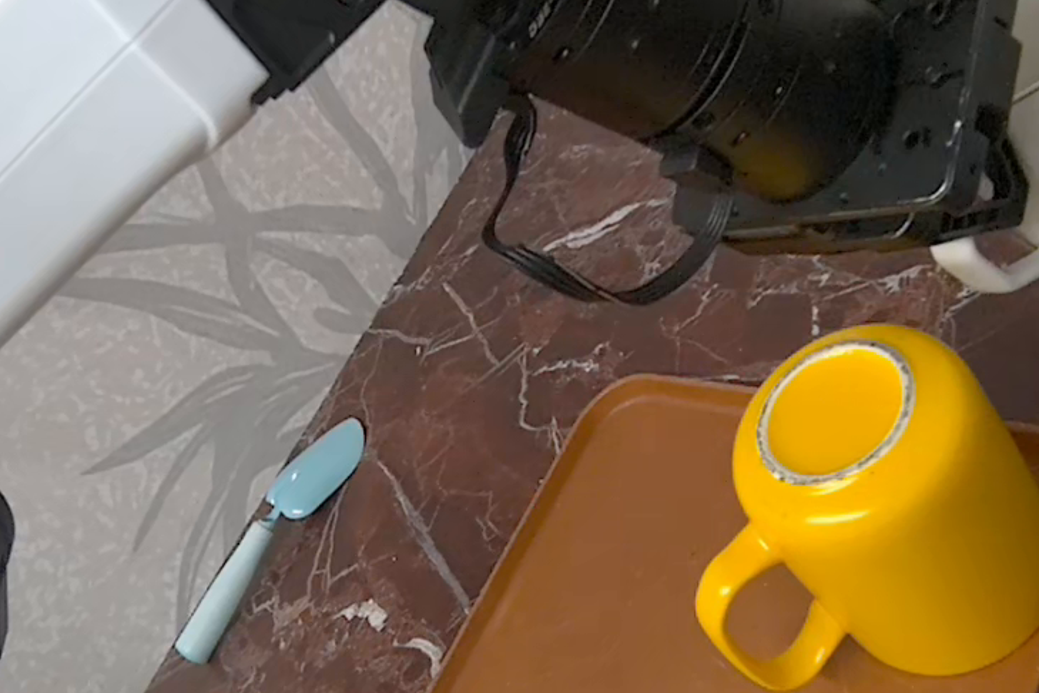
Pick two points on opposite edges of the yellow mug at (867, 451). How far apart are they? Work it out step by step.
True size ≈ 10.9 cm
Edges: (856, 328), (888, 663)
Size in pixels = √((888 − 856)² + (663 − 328)²) = 337 px
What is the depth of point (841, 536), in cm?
28.8
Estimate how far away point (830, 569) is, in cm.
29.8
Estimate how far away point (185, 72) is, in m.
0.201
